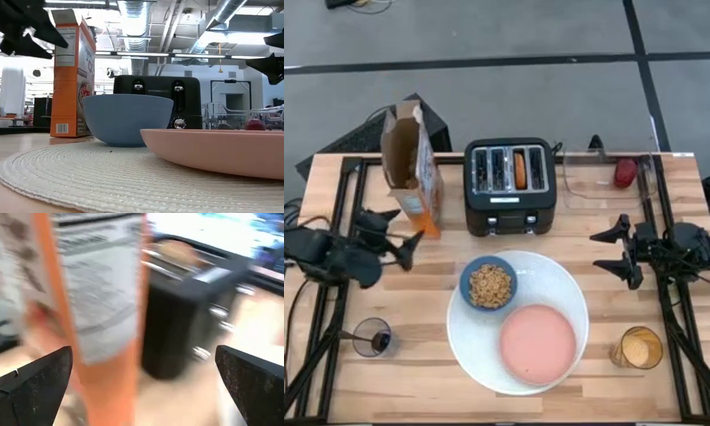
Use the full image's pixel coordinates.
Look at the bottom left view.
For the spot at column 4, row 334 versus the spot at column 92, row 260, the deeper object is the spot at column 4, row 334.
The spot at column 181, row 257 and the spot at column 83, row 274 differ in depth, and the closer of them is the spot at column 83, row 274.
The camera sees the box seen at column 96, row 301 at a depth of 10.5 centimetres.
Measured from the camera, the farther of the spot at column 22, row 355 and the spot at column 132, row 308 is the spot at column 22, row 355.
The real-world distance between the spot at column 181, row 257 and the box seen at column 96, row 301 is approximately 29.2 centimetres.
